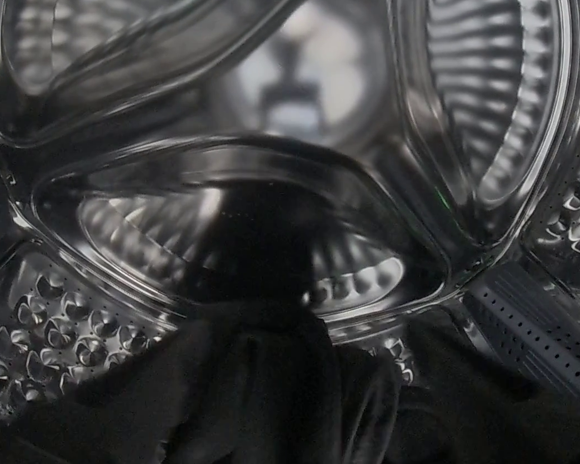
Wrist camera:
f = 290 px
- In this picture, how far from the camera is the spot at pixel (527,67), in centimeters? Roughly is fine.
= 16
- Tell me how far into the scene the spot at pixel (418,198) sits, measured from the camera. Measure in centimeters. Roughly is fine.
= 21
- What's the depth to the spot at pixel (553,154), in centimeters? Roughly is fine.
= 20
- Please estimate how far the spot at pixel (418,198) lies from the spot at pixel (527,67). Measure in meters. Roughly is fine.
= 0.15
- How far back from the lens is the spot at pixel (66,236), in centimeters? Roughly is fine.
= 21
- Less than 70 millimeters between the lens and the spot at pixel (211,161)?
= no
